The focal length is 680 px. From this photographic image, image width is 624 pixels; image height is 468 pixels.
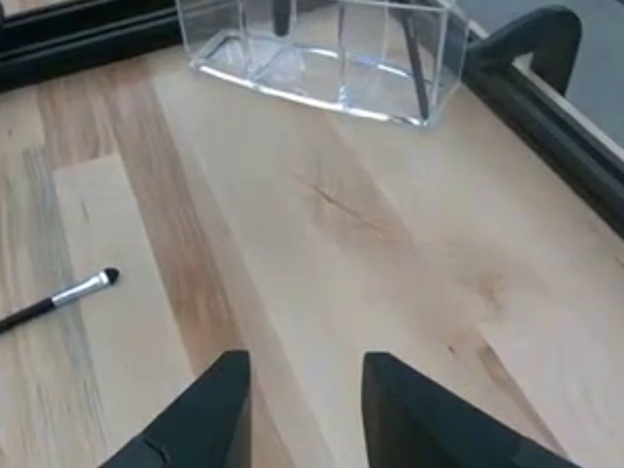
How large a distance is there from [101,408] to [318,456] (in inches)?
3.91

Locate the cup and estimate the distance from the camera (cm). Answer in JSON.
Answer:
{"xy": [334, 24], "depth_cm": 40.6}

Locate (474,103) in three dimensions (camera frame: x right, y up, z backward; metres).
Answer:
(0.100, 0.081, -0.439)

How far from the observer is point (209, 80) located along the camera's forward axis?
0.469 m

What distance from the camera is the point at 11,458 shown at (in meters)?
0.277

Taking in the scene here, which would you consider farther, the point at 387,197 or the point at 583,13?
the point at 583,13

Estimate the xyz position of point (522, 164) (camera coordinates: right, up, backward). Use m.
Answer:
(0.118, 0.039, -0.399)

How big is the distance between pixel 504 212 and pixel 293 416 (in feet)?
0.538

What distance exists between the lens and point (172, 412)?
80 millimetres

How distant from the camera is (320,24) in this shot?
40.9 centimetres

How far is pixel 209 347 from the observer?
12.44 inches

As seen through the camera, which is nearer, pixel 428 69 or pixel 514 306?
pixel 514 306

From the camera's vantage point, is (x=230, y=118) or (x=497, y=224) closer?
(x=497, y=224)

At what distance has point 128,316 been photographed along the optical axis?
1.080 ft

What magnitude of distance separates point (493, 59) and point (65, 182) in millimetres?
274

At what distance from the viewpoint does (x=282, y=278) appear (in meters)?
0.345

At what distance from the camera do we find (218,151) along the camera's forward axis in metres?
0.415

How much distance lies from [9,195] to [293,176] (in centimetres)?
17.1
